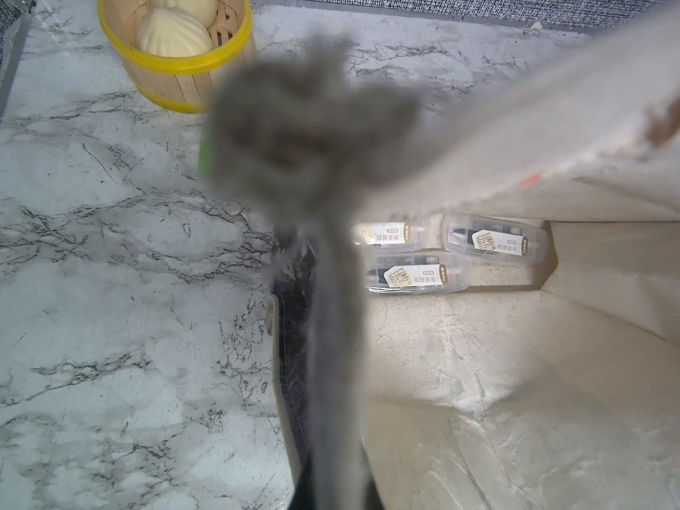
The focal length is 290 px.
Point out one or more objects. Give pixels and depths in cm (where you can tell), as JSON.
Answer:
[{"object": "yellow round basket", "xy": [176, 66], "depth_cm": 29.2}, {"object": "blurred grey strap", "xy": [335, 353]}]

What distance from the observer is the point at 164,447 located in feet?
0.797

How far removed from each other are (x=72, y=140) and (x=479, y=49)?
22.64 inches

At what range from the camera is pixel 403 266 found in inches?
11.49

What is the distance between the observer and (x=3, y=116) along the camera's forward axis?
11.97 inches

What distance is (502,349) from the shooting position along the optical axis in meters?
0.276

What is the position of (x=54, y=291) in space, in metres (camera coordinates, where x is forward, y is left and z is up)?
(0.263, 0.278, -0.034)

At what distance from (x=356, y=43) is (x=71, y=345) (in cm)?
49.2

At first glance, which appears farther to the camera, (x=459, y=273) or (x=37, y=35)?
(x=37, y=35)

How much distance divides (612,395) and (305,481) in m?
0.268

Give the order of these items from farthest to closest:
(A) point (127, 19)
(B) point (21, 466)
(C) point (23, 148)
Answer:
(A) point (127, 19)
(C) point (23, 148)
(B) point (21, 466)

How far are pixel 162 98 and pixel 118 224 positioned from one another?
149 millimetres

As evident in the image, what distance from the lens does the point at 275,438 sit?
260 mm

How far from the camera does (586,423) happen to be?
218 mm

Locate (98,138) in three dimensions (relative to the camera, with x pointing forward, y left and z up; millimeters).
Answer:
(315, 278, 125)

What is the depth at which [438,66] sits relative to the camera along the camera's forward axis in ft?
1.442

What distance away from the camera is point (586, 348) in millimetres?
258

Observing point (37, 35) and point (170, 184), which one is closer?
point (170, 184)
